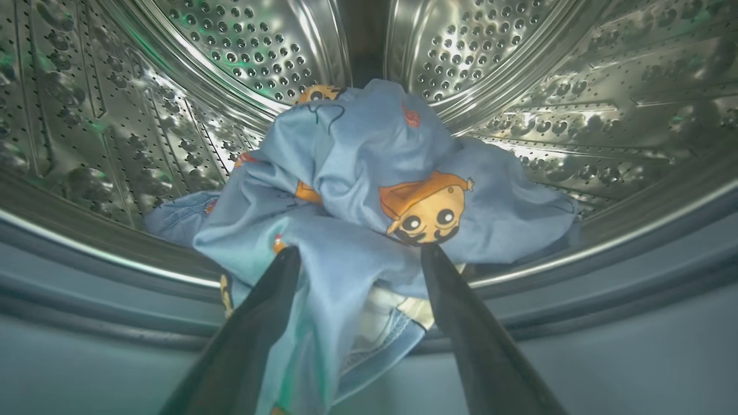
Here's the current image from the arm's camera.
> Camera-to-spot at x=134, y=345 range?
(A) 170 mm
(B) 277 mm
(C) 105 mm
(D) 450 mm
C
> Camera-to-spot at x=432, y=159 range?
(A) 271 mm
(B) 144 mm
B
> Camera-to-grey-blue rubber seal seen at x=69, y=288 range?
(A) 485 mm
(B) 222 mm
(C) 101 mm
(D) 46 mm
C
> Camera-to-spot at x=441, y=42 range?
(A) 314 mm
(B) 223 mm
A
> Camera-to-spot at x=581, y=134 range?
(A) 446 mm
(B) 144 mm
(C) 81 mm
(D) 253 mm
D
